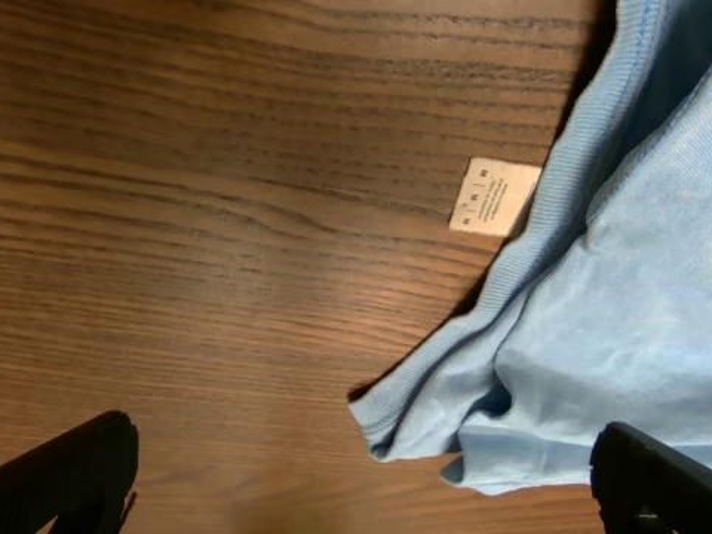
Quick check: how far is point (350, 88) from point (368, 190)?
A: 0.4 cm
B: 0.8 cm
C: 3.2 cm
D: 1.6 cm
C
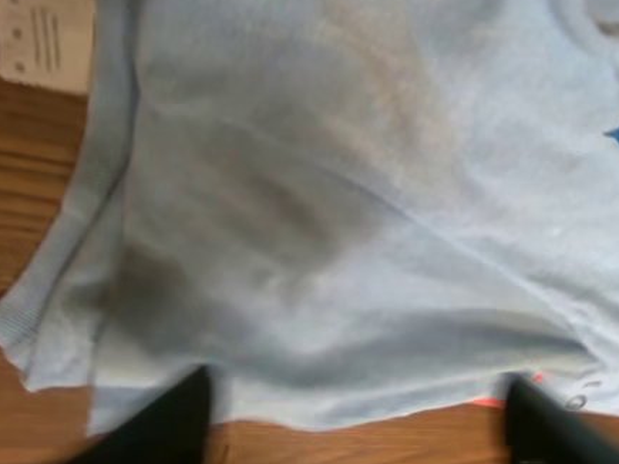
Quick check: how far is point (50, 444) from point (574, 385)?
A: 101.6 cm
B: 27.3 cm
C: 52.6 cm
D: 14.1 cm
B
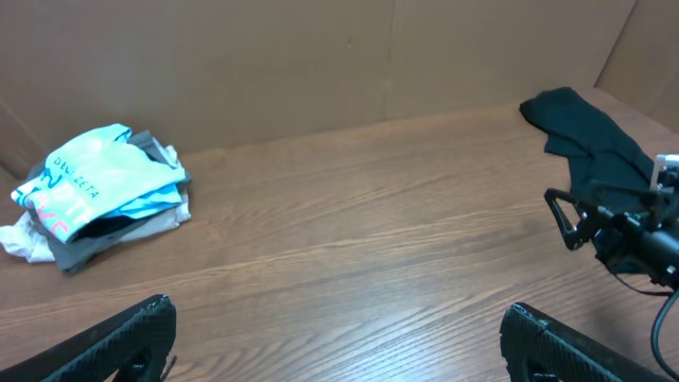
Quick check: how far is point (438, 203) from point (459, 211)?
A: 7.0 cm
B: 4.5 cm
C: 2.9 cm
D: 1.9 cm
B
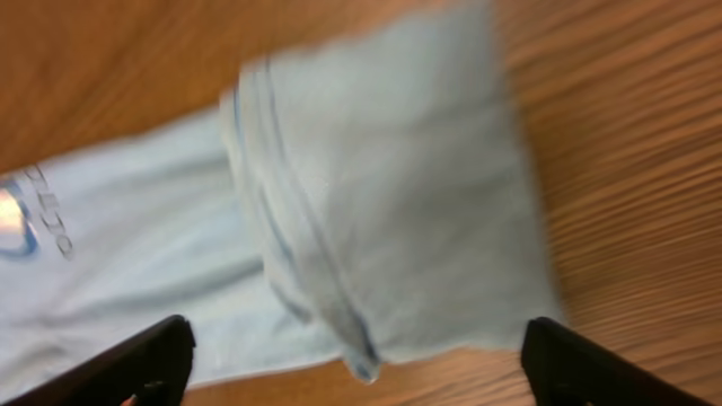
Quick check: how far is point (27, 224) from point (498, 363)?
A: 33.9 cm
B: 58.5 cm
A
